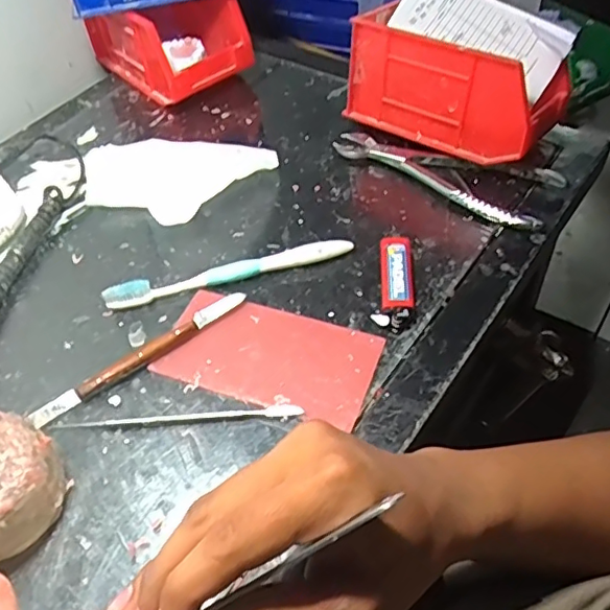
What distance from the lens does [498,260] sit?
45.4 cm

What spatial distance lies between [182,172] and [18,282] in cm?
15.5

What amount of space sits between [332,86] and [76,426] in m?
0.415

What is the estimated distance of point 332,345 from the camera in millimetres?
412

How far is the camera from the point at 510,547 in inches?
12.04

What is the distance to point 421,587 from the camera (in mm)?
256

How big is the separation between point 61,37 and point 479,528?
2.027ft

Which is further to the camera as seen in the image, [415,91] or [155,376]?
[415,91]

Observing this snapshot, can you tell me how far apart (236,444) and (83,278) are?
0.195m

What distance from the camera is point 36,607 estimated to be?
321 millimetres

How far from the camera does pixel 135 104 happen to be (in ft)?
2.042

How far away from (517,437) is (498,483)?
0.966ft

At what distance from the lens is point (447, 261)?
1.485 ft

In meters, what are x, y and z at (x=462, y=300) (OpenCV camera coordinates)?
(0.113, -0.003, 0.437)

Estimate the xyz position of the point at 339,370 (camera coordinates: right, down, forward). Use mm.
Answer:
(23, 43, 398)

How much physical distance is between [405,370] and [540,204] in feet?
0.641

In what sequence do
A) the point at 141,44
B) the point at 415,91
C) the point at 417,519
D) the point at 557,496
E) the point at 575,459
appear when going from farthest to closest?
the point at 141,44 > the point at 415,91 > the point at 575,459 > the point at 557,496 > the point at 417,519

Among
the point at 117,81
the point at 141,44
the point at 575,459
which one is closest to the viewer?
the point at 575,459

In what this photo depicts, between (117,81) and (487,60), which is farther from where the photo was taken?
(117,81)

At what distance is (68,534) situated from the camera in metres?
0.344

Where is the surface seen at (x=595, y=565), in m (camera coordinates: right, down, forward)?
(0.163, 0.146, 0.342)

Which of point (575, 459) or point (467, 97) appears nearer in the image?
point (575, 459)

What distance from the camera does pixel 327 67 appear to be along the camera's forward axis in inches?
25.81
